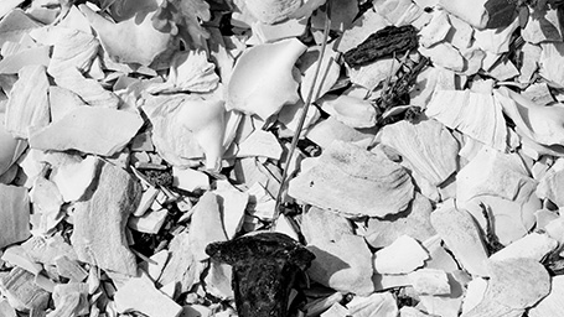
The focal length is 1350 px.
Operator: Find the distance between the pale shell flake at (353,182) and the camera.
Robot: 55.9 centimetres
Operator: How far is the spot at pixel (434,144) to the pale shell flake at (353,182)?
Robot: 3.7 centimetres
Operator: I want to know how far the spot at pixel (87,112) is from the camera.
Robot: 56.8 centimetres
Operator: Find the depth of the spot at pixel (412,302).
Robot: 56.1 centimetres
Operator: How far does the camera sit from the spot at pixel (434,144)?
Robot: 55.8 centimetres
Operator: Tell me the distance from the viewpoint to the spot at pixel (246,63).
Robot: 56.2 centimetres
